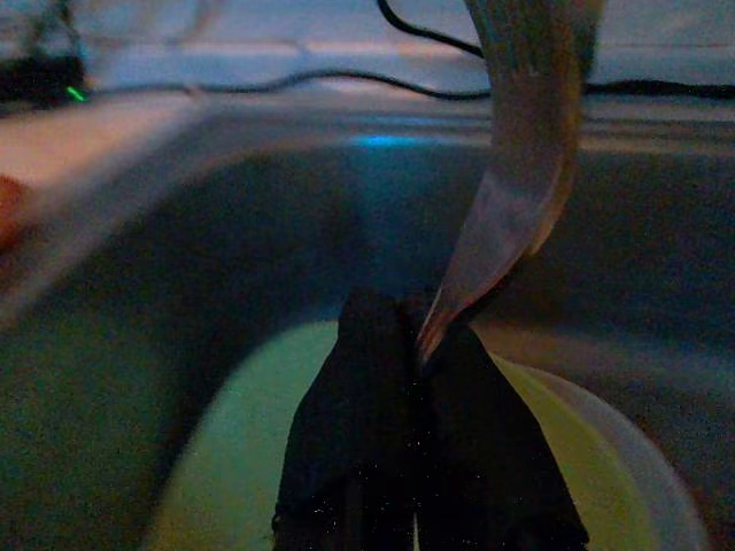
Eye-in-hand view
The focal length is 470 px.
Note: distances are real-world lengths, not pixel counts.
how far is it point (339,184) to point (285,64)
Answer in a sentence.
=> The actual distance between point (339,184) and point (285,64) is close to 13.7 cm.
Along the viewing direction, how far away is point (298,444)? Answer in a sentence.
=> From where the picture was taken, point (298,444) is about 6.3 cm away.
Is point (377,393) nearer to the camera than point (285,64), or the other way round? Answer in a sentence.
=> Looking at point (285,64) and point (377,393), the camera sits closer to point (377,393).
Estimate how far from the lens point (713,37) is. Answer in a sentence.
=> The range from the camera to point (713,37) is 33.0 cm.
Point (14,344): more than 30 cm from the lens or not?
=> no
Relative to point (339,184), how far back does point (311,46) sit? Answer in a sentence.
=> With point (339,184) set to zero depth, point (311,46) sits at 5.5 cm.
